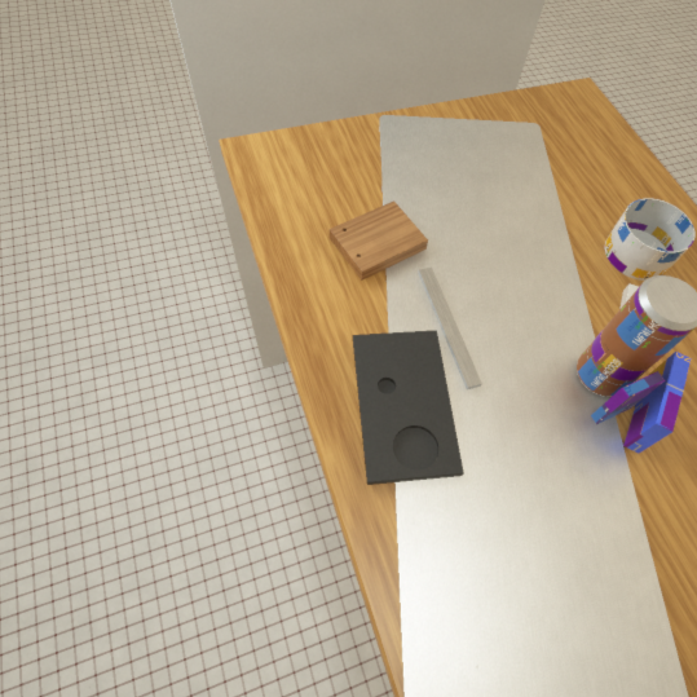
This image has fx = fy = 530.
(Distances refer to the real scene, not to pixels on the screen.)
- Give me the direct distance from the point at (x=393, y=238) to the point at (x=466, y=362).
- 16.2 centimetres
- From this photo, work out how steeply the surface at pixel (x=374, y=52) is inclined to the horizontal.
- 90°
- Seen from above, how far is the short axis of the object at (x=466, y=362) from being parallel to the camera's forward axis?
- 74°
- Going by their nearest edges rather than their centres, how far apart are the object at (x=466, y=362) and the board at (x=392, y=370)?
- 0.8 centimetres
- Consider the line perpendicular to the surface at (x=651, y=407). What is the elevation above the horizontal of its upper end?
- 0°
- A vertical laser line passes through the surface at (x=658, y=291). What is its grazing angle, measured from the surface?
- 90°
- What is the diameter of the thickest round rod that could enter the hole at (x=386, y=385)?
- 1.7 centimetres
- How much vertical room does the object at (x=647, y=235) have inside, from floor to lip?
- 4.8 centimetres
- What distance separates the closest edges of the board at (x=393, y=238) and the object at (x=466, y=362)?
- 2.2 centimetres
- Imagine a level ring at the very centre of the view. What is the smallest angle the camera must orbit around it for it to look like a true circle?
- 29°
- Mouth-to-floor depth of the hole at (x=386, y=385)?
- 0.6 centimetres
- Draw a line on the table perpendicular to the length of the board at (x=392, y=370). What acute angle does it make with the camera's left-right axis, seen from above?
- 7°
